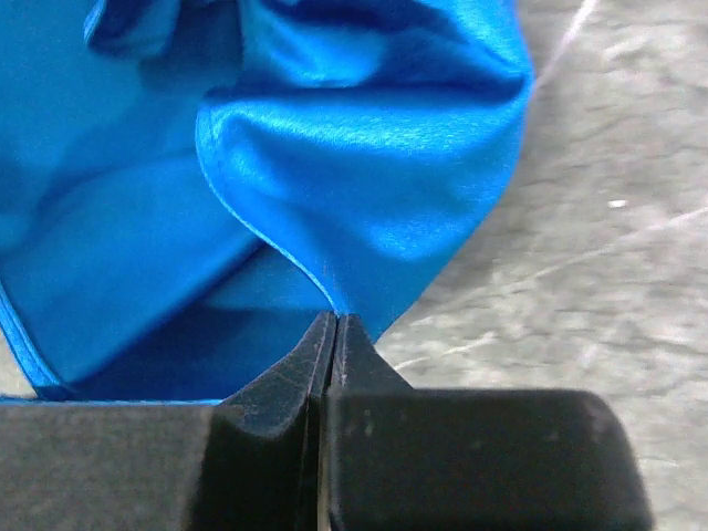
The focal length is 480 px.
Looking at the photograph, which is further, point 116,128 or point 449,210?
point 116,128

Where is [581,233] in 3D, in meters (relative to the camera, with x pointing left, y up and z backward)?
(-0.085, 0.012, -0.178)

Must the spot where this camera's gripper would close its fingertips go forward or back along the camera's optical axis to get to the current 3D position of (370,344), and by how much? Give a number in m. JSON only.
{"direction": "back", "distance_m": 0.037}

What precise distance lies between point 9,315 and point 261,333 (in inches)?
3.66

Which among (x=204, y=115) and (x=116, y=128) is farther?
(x=116, y=128)

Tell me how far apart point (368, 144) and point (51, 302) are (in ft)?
0.440

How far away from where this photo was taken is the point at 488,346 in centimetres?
18.7

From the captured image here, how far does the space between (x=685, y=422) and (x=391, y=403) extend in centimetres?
19.2

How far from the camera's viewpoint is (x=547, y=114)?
0.177 metres

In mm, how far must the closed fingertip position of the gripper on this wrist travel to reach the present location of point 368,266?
31

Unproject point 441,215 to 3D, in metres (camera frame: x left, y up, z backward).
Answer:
(-0.032, 0.018, -0.172)

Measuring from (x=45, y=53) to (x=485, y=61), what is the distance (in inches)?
7.31

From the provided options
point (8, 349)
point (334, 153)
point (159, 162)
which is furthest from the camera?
point (8, 349)

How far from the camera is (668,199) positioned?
0.171 m

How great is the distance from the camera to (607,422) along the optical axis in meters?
0.033

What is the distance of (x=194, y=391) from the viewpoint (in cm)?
18.9

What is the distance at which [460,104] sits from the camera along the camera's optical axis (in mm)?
167

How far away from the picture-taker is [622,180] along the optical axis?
0.570 feet

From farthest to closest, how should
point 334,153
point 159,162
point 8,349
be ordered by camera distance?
point 8,349 → point 159,162 → point 334,153

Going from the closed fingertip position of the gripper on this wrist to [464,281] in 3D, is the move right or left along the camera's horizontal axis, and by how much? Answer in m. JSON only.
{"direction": "right", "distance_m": 0.047}

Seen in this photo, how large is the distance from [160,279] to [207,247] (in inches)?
0.85

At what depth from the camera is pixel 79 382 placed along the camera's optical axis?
0.170m

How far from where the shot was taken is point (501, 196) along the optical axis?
0.182 m

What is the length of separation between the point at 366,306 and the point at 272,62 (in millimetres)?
102

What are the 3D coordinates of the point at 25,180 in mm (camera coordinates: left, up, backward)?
(144, 37, -210)

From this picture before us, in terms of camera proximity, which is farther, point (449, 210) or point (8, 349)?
point (8, 349)

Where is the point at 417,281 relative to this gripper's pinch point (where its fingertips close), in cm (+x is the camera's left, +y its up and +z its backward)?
(-2.8, 1.2, -2.9)
